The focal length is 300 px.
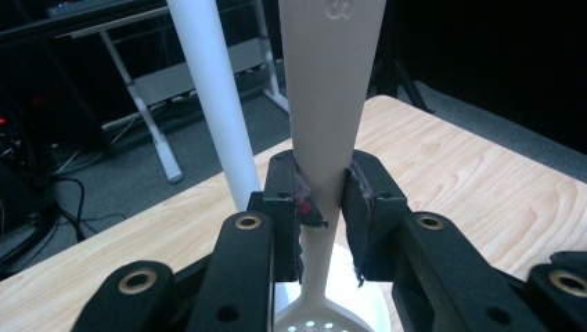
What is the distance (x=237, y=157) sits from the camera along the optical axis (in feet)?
0.623

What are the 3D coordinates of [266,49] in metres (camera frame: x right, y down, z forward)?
(-0.152, -0.656, 1.676)

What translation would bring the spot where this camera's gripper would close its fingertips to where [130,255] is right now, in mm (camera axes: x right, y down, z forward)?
(-234, 121, 300)

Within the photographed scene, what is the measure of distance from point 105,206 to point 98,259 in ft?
3.516

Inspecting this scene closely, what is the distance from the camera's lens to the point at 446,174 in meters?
0.444

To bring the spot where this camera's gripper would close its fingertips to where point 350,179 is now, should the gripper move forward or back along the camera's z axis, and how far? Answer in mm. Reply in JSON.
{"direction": "back", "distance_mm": 20}

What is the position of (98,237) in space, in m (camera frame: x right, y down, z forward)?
(-0.291, 0.106, 0.445)

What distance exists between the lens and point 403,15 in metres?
1.547

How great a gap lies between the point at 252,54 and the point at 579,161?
1583 mm

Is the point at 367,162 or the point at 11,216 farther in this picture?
the point at 11,216

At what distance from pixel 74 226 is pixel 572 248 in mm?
1541

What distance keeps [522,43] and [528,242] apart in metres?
1.186

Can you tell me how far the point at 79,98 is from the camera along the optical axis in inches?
57.63

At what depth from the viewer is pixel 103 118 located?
1.756 m

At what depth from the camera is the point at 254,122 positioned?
1.709m

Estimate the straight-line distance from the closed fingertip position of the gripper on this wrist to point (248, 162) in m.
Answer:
0.095

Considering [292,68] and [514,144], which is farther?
[514,144]

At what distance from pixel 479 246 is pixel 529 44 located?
1.209m

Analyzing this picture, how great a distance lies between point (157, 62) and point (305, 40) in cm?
172.3

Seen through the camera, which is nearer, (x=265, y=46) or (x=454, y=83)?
(x=454, y=83)

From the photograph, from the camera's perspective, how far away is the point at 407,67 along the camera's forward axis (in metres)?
1.677

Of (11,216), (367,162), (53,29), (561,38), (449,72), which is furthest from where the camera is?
(449,72)

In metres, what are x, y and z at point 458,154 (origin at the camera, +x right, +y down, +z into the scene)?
(0.261, -0.019, 0.473)

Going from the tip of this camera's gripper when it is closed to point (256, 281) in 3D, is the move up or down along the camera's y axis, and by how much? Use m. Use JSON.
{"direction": "down", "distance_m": 0.019}

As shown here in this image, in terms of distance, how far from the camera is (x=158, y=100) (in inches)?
59.29

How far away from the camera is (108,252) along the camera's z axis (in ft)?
1.381

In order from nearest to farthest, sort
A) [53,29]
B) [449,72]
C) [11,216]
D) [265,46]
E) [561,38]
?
1. [53,29]
2. [561,38]
3. [11,216]
4. [449,72]
5. [265,46]
